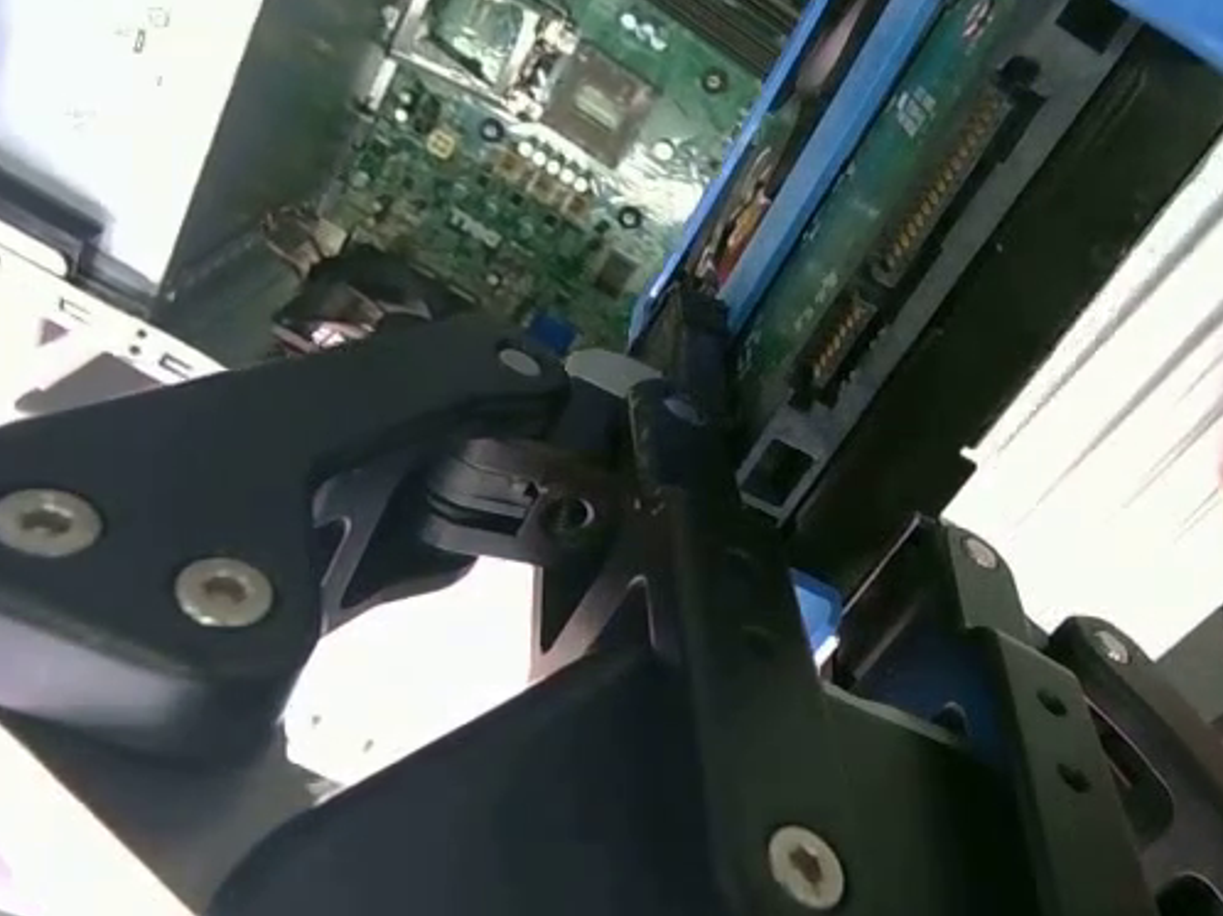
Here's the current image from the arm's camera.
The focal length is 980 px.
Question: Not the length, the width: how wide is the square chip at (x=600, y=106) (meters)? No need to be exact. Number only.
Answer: 0.04

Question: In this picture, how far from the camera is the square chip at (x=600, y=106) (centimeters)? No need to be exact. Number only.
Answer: 44

